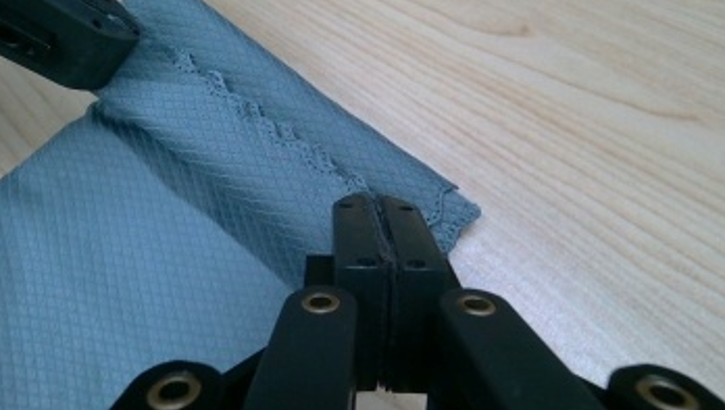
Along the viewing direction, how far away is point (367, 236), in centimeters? 8.7 cm
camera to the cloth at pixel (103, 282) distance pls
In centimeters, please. 12.7 cm
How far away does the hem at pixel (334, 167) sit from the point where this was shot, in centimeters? 12.2 cm
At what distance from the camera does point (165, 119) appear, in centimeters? 13.2 cm
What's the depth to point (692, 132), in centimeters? 15.9 cm
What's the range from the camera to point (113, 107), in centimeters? 13.1 cm
